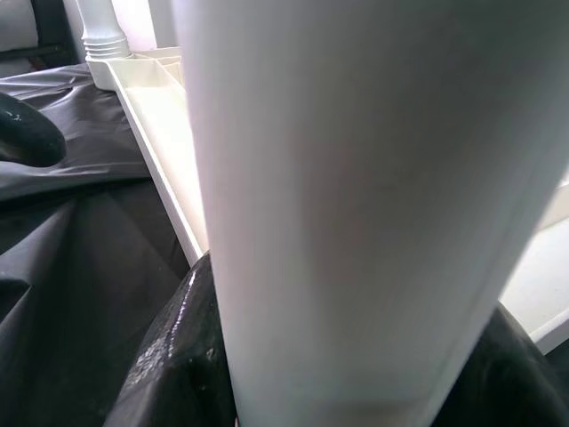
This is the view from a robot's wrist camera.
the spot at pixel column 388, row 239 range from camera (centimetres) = 5.2
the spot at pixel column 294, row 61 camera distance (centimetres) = 4.5
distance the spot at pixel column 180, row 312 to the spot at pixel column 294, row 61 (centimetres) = 4.6
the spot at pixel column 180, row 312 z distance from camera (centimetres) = 6.4
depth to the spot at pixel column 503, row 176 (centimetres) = 4.9
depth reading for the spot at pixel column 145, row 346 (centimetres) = 6.1
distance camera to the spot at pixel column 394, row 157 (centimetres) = 4.7
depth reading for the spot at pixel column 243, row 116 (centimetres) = 5.1
